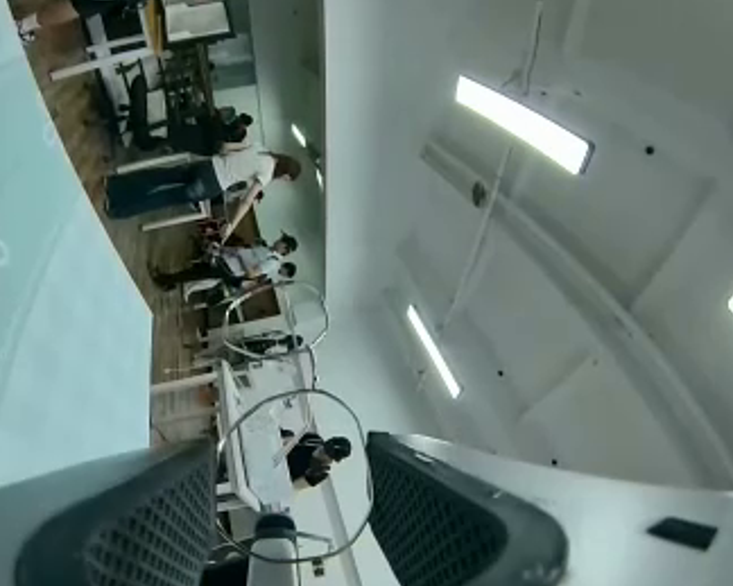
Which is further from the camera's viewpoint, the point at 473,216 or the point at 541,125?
the point at 473,216

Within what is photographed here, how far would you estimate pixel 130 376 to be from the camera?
55.9 centimetres

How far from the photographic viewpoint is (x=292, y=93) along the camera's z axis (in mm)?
5000

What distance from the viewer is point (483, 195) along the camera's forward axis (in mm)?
2543

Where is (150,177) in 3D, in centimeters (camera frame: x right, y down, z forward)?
(-158.4, -87.3, 212.9)

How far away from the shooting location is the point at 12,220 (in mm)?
278

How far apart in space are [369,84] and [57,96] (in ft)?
8.932

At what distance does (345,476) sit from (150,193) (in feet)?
11.539

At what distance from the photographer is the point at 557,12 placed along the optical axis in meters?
2.100

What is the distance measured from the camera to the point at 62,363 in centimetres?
34.4

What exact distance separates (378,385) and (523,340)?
184.7cm

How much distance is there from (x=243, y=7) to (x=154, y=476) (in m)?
6.074

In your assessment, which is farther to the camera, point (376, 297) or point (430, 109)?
point (376, 297)

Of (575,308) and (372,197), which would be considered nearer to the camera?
(575,308)

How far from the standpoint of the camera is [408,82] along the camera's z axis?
10.473 ft

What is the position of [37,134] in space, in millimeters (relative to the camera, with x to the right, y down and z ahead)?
(-491, -246, 338)

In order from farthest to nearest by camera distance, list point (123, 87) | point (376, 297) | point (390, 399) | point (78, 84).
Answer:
point (376, 297), point (390, 399), point (123, 87), point (78, 84)

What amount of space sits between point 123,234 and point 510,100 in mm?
2866

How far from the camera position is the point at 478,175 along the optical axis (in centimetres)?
333.4

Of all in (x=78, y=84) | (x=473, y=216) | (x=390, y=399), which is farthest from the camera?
(x=390, y=399)

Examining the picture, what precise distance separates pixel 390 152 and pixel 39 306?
150.63 inches

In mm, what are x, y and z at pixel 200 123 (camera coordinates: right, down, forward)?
(-1415, -1519, 2564)

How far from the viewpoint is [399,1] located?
8.460 ft
